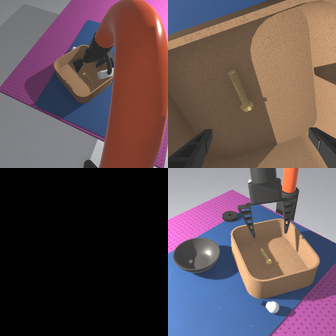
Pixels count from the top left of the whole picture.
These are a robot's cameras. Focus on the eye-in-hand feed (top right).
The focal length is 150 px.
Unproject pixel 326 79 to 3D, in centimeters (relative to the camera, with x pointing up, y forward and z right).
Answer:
(0.5, 18.7, 9.0)

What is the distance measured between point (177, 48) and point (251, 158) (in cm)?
20.7

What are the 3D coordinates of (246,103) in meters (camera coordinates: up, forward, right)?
(-0.026, 0.205, -0.007)

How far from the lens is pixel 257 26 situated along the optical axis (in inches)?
6.88

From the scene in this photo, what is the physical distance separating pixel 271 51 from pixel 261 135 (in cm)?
14.0

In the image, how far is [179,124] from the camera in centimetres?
18.9

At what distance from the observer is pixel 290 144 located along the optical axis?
26.2 cm

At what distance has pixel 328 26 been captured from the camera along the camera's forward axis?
0.483 ft

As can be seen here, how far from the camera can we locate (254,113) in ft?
0.75

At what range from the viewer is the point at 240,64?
19.1 centimetres

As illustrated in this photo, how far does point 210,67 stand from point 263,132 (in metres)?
0.14

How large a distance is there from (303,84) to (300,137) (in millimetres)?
104

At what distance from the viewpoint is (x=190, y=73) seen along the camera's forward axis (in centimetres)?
18.4

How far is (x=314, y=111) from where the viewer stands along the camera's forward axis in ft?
0.82
